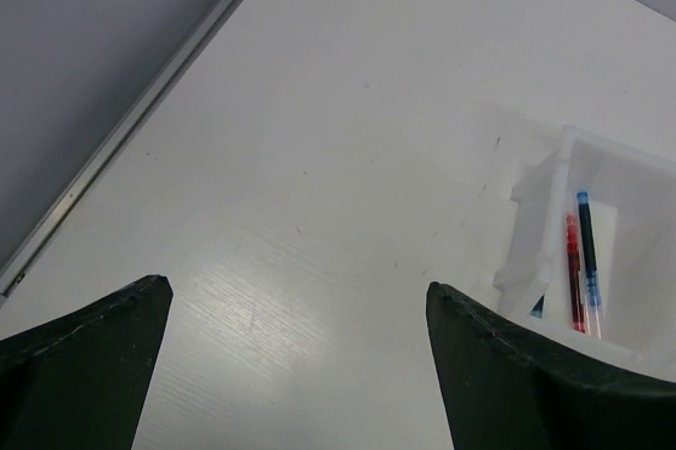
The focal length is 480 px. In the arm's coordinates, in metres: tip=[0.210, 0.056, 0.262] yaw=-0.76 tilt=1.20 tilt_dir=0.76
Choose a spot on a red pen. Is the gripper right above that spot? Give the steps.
Red pen: pixel (574, 263)
Spot straight below the gripper: (267, 353)
Offset right in the picture ~ 0.279 m
Offset up in the picture ~ 0.084 m
Picture right, in the arm's axes = (cos(yaw), sin(yaw)) = (cos(-0.76), sin(-0.76)) = (0.725, -0.689)
Picture up, in the arm's axes = (-sin(yaw), cos(yaw)) = (0.689, 0.725)
Move = offset right * picture right + offset up * picture up = 0.279 * (0.725, -0.689) + 0.084 * (0.689, 0.725) = (0.260, -0.131) m
New position = tip + move = (0.210, 0.056) + (0.260, -0.131) = (0.470, -0.075) m
Distance to move = sqrt(0.260**2 + (-0.131)**2) = 0.291 m
Lined up (within 0.02 m)? 0.291 >= 0.02, so no
